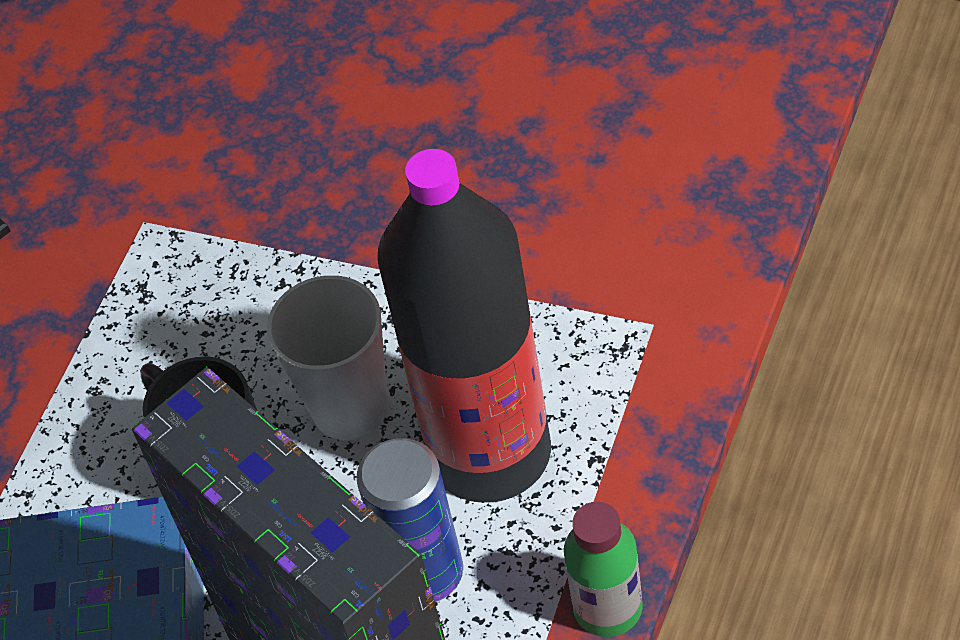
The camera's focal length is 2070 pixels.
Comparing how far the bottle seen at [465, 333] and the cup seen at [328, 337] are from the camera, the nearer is the bottle.
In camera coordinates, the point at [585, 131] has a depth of 1.63 meters.
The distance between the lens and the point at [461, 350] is 1.29 meters.
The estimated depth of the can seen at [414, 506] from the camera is 1.30 meters.
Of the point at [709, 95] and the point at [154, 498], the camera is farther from the point at [709, 95].
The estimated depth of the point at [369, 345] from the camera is 1.40 meters.
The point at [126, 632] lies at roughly 1.35 meters from the camera.
